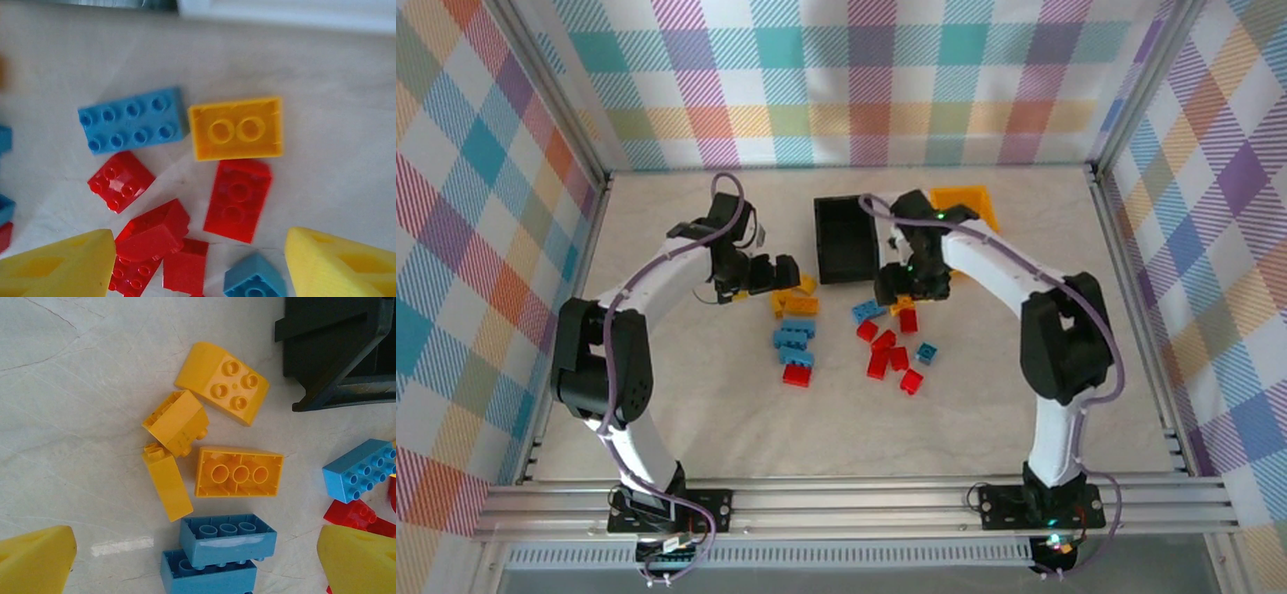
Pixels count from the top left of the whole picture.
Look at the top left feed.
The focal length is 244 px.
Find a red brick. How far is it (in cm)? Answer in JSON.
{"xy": [237, 199], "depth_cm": 14.3}
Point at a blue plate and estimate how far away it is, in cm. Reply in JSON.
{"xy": [133, 120], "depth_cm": 14.4}
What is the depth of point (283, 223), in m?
0.167
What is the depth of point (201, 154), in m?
0.140
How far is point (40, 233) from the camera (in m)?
0.218
